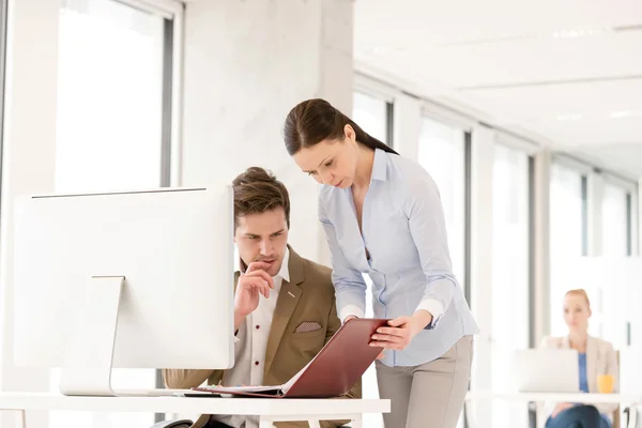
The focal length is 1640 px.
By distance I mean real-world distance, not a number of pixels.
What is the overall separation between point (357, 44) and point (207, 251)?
22.0ft

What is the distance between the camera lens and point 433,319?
3.97m

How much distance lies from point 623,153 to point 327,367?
12328 mm

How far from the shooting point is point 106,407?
10.9ft

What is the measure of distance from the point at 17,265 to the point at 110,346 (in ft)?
1.33

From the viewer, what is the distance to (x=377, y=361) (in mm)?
4443

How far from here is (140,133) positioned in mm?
8598

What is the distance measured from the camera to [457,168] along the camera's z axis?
13485 millimetres

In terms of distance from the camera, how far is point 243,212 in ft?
14.8

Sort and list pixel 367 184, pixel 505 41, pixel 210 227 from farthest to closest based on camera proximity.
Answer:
pixel 505 41 > pixel 367 184 > pixel 210 227

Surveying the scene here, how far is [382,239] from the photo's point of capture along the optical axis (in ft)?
14.0

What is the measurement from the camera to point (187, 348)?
133 inches

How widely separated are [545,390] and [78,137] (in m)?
2.60

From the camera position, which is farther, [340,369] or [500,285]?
[500,285]

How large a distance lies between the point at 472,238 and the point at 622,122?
5.38ft

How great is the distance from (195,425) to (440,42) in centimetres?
605

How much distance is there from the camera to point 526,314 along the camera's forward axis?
15379 mm

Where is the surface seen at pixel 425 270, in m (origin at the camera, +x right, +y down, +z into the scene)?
(0.26, 0.14, 4.12)

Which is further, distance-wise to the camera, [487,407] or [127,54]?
[487,407]

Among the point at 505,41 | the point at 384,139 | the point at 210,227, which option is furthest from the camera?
the point at 384,139

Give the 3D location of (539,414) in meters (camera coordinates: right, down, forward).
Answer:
(1.27, 1.16, 9.47)

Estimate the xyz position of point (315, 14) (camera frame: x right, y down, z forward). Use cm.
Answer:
(-3, -99, 811)

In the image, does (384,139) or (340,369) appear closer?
(340,369)
